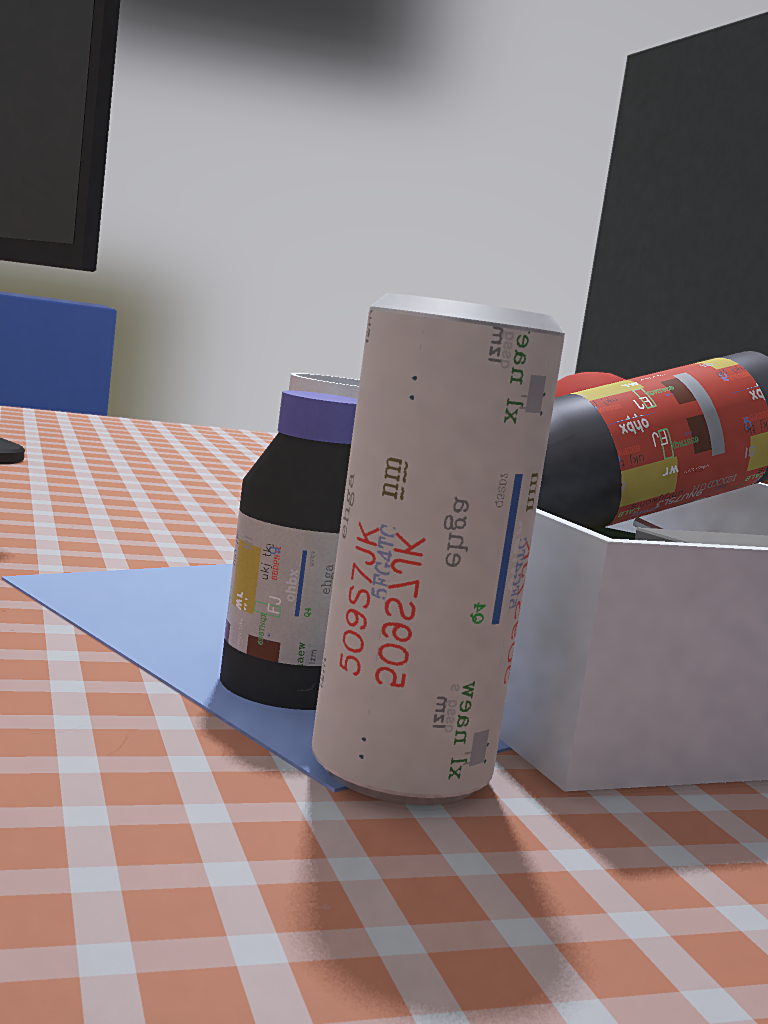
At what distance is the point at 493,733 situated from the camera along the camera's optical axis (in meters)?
0.302

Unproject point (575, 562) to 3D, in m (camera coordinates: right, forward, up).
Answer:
(0.056, 0.320, -0.015)

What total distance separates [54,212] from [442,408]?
345 millimetres

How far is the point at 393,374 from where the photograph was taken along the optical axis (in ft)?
0.916

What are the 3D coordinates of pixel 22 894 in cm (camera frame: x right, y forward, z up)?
(-7.6, 23.0, -8.0)

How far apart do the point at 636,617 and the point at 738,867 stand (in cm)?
7.2

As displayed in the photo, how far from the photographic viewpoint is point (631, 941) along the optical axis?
245 mm

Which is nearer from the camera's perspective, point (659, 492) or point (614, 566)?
point (614, 566)

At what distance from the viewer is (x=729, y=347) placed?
4490mm

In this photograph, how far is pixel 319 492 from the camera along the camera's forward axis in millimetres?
344

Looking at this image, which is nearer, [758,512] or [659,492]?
[659,492]

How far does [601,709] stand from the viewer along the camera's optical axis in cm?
31.8

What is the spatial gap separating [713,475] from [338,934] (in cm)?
28.1

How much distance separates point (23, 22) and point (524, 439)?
425mm

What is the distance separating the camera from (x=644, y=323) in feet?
16.585

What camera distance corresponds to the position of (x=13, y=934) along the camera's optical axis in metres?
0.216
